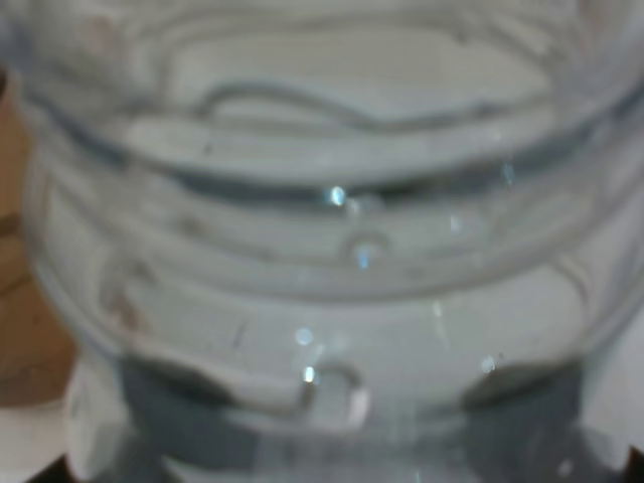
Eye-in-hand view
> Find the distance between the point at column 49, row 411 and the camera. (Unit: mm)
That's 193 mm.
